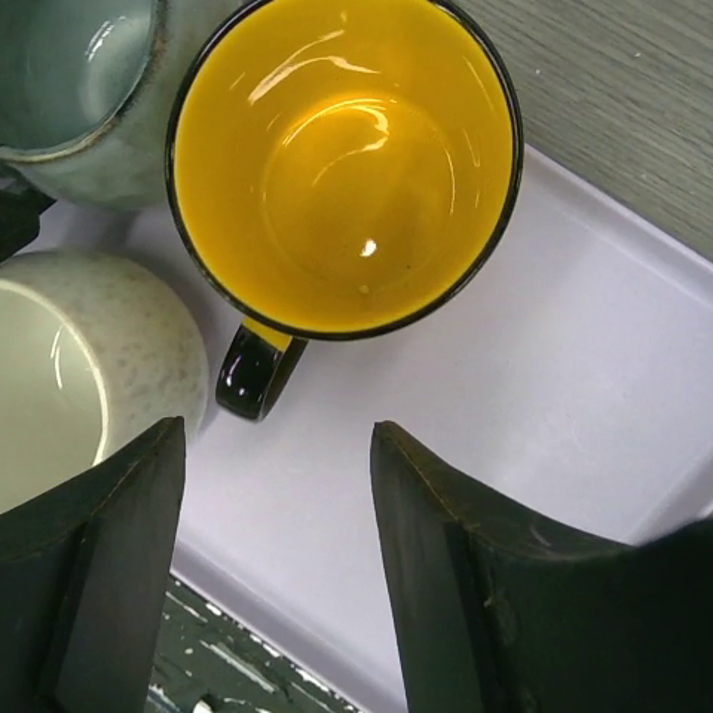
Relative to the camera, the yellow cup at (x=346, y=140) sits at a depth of 21.5 centimeters.
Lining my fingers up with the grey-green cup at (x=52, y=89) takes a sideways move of 8.7 centimeters to the left.
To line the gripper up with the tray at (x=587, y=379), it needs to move 11.7 centimeters to the right.
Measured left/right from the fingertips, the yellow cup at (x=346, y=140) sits 2.5 centimeters to the right.
